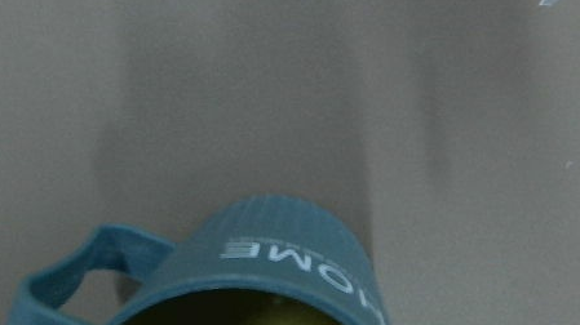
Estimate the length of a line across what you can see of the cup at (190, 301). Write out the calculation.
Real size ≈ 9.2 cm
Opposite edges: (14, 301), (380, 301)
Size in the image = 380 − 14 = 366 px
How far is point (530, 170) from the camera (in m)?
0.219
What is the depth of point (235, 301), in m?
0.228
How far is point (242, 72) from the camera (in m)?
0.222
